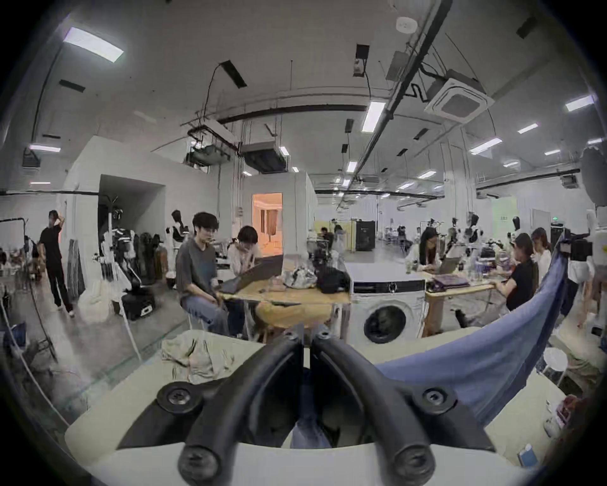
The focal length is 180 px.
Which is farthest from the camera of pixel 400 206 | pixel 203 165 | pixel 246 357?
pixel 400 206

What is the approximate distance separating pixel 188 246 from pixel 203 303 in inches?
19.46

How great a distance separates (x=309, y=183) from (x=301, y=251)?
8.252 ft

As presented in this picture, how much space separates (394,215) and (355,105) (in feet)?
18.331

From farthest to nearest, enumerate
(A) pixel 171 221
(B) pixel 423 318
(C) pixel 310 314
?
(A) pixel 171 221
(C) pixel 310 314
(B) pixel 423 318

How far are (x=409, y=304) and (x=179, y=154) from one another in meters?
7.002

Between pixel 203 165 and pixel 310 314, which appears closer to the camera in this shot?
pixel 310 314

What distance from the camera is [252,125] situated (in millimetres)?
5441

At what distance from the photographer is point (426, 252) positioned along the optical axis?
1.800m

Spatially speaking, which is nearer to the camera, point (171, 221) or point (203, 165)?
point (171, 221)

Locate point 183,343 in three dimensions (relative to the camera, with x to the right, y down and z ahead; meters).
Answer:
(-0.571, 0.474, 0.649)

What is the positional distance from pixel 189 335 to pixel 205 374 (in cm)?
30.5

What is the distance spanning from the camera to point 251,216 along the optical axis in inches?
238.38

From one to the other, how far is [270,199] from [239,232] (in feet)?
14.850

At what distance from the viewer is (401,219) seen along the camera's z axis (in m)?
7.212

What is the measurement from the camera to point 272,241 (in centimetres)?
627.9

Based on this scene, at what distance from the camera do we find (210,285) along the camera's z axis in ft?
4.756

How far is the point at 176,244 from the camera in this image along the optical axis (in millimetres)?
2918

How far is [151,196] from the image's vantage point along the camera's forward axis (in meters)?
3.546

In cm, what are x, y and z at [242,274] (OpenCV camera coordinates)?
(-42.7, 21.7, 119.5)

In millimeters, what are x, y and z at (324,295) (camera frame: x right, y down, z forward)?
(148, 367, 1247)

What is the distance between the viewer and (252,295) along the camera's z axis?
1.218 metres

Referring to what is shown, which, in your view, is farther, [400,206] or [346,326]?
[400,206]
